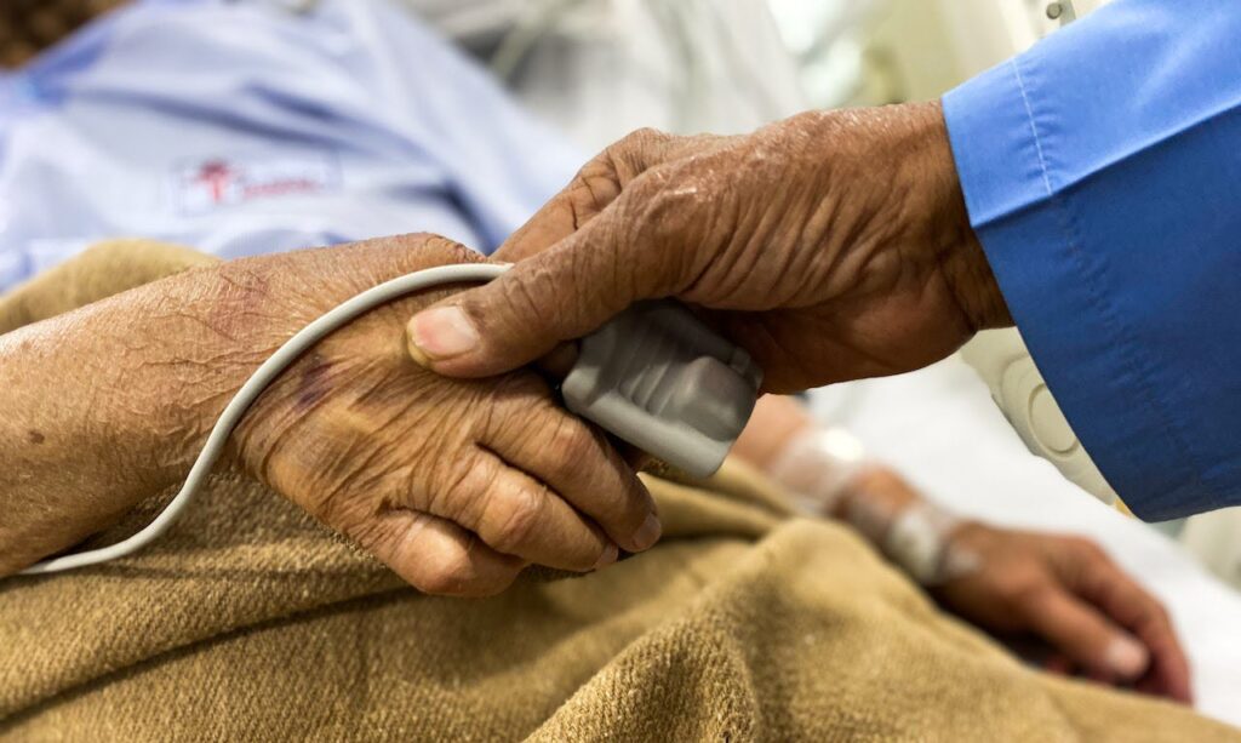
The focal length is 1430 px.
In real life, the blue sleeve cuff is about 13.0 centimetres long.
